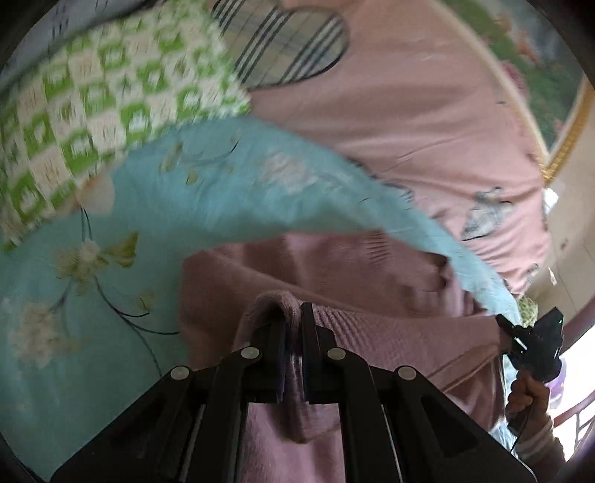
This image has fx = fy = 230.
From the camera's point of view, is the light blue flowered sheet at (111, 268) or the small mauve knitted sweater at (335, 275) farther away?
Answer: small mauve knitted sweater
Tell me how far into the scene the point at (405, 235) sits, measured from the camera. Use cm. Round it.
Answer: 33
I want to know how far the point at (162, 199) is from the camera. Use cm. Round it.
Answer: 19
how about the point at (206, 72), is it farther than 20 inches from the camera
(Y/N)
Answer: N
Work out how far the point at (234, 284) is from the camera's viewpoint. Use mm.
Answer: 152
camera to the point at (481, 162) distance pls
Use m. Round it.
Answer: 0.31
